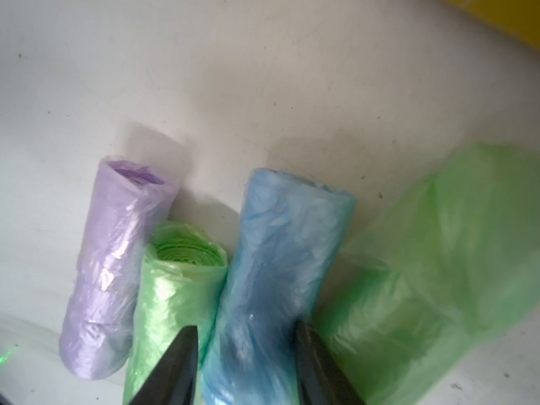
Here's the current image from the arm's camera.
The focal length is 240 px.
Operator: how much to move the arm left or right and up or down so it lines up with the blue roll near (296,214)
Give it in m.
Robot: Right: 0.017m, up: 0.046m
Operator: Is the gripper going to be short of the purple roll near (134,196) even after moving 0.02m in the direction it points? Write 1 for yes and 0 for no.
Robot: 1
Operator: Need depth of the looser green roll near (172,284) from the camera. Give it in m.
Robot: 0.100m
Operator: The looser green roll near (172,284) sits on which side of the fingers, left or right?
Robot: Left
